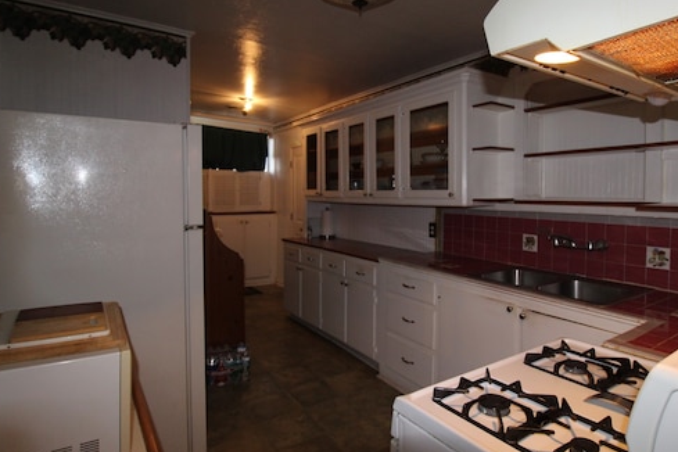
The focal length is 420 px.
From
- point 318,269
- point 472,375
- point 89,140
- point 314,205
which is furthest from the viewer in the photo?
point 314,205

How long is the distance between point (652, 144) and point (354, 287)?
2.24 metres

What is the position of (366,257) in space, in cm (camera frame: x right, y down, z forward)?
(23, 24, 324)

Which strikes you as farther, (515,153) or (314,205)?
(314,205)

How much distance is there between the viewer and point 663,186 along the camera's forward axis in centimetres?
195

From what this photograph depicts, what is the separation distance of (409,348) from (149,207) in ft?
6.06

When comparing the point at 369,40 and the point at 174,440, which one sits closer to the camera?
the point at 174,440

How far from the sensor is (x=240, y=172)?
5881 mm

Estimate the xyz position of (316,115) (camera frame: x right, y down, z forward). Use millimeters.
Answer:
(-227, -1202, 4561)

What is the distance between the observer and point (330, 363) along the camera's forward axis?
11.2 feet

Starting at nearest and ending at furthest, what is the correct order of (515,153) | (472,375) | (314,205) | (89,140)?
1. (472,375)
2. (89,140)
3. (515,153)
4. (314,205)

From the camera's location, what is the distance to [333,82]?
12.1ft

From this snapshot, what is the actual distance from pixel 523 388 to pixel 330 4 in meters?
2.03

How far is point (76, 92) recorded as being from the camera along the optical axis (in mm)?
2401

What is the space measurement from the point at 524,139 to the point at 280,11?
5.57ft

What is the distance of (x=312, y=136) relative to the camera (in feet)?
14.4

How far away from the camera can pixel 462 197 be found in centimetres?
261

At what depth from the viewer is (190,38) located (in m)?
2.69

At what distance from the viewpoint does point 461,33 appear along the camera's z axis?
2.48 metres

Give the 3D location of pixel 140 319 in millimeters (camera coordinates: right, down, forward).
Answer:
(-866, 413, 1931)

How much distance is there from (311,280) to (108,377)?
2.99 meters

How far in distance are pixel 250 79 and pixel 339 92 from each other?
0.84 metres

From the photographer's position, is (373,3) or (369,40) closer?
(373,3)
